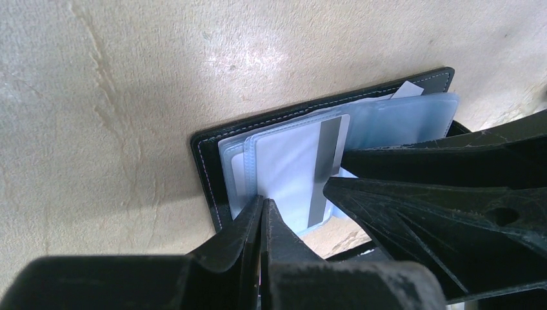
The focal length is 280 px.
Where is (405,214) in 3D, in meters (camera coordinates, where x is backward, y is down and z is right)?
(-0.130, 0.027, 0.060)

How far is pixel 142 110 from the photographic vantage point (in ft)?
0.345

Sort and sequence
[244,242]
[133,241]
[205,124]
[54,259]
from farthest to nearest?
[133,241] → [205,124] → [244,242] → [54,259]

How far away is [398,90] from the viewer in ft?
0.499

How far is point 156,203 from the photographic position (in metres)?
0.136

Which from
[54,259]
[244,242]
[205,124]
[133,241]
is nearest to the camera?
[54,259]

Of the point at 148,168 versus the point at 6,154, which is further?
the point at 148,168

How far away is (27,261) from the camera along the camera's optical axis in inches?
4.90

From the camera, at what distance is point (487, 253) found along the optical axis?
11.6cm

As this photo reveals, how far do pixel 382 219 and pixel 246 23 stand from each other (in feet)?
0.367

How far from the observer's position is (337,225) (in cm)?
23.8

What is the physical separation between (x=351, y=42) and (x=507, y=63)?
0.147 meters

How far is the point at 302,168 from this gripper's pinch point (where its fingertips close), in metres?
0.028

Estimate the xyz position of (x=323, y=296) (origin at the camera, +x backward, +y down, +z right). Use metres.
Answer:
(-0.030, 0.015, 0.005)

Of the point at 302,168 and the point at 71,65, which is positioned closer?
the point at 71,65

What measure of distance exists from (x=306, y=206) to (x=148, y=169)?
0.094 meters

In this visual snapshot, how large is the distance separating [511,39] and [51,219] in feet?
0.908

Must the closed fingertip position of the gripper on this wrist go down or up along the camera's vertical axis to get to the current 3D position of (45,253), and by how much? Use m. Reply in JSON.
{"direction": "down", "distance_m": 0.020}

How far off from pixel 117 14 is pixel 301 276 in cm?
9.3

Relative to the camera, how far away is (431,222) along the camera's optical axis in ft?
0.403

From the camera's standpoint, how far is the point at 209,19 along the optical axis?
9.6 cm

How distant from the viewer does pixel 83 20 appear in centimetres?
8.1

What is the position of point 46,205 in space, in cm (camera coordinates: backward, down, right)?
(-11.2, 1.9, -9.4)

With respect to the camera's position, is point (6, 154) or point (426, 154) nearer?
point (6, 154)

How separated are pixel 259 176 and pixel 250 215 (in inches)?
1.21

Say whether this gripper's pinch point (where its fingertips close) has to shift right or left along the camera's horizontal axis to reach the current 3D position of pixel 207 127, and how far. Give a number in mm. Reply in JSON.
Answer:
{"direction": "left", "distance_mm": 23}

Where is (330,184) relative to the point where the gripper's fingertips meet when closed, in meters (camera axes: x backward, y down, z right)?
(-0.003, -0.010, 0.037)
